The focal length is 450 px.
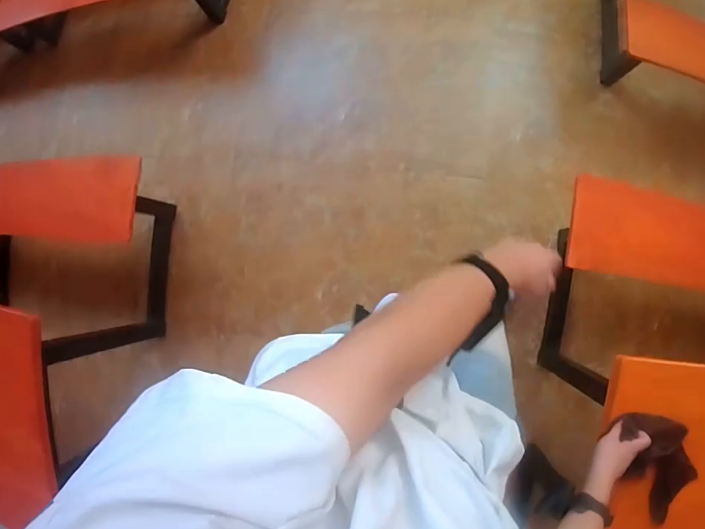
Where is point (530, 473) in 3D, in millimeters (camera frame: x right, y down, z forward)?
(546, 671, 1250)

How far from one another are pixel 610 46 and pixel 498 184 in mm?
681

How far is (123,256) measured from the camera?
147.9 cm

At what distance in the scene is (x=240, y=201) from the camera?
151.3cm

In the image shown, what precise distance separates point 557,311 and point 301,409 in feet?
4.292

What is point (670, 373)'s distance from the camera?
617 millimetres

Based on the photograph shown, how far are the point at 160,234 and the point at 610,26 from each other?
180.2 cm

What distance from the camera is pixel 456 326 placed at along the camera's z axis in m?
0.379

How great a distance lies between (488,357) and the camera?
2.203ft

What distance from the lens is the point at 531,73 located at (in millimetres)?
1423

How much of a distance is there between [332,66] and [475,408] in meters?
1.333

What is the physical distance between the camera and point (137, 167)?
115.7cm

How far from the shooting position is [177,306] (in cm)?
150.7

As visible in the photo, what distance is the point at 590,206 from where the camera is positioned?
3.234 ft

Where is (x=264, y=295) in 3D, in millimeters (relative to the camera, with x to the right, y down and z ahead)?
(-292, 98, 1478)

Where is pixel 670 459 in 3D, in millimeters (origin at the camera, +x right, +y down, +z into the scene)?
(544, 345, 592)
